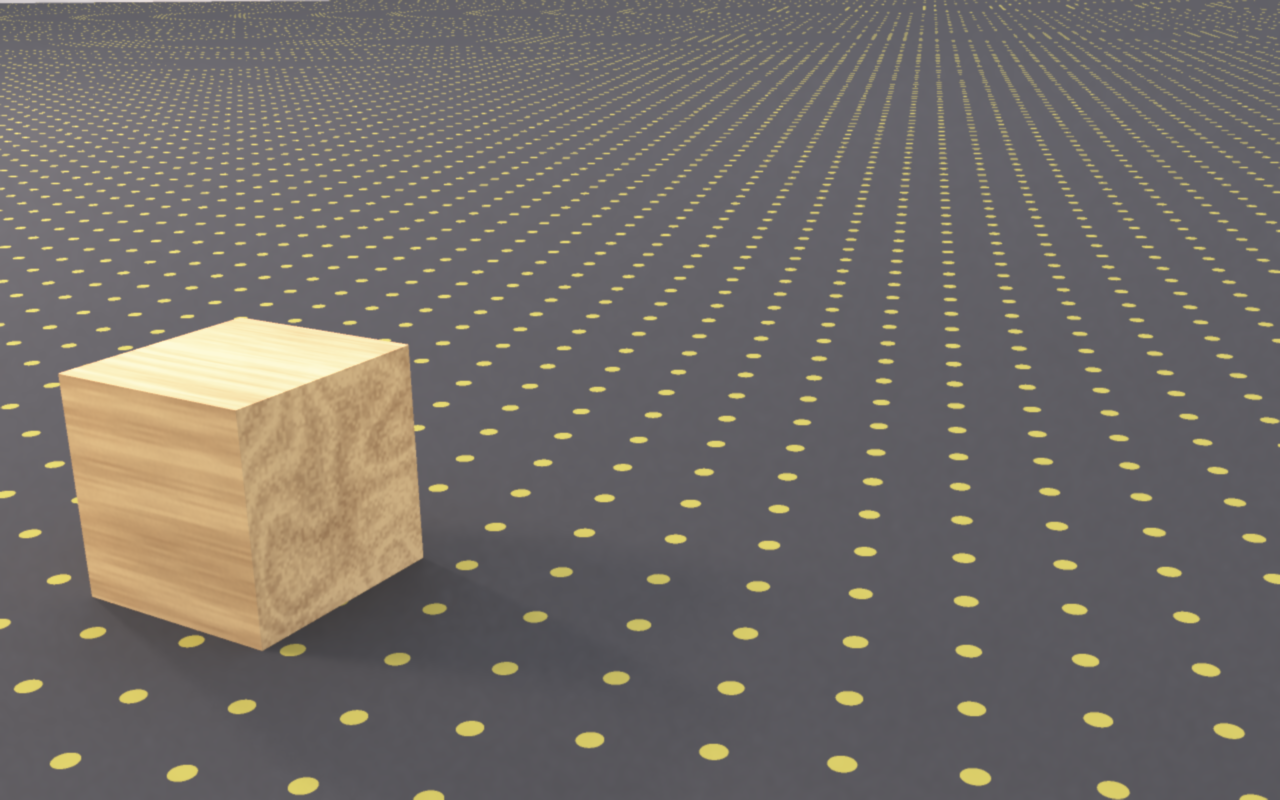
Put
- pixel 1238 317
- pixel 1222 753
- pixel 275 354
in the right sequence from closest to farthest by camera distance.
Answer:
pixel 1222 753 < pixel 275 354 < pixel 1238 317

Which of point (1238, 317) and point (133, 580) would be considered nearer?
point (133, 580)

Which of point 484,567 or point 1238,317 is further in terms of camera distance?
point 1238,317

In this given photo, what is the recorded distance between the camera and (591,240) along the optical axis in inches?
20.92

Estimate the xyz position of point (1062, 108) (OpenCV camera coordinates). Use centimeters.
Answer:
(27.8, -19.2, 91.7)

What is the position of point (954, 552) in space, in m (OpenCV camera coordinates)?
(0.058, 0.028, 0.256)

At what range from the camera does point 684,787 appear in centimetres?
18.6

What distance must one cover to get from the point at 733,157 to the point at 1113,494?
1.557 ft

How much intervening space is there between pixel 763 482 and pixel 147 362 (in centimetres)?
12.4

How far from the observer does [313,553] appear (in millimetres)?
231

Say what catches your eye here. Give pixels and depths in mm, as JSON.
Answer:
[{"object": "cube", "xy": [245, 475], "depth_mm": 215}]

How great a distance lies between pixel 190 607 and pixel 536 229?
0.34 metres

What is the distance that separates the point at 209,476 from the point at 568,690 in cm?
6.6

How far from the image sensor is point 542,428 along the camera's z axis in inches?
12.81

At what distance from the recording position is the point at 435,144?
31.35 inches

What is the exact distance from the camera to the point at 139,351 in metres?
0.24

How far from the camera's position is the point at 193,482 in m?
0.22

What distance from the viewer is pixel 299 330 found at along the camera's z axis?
0.26m
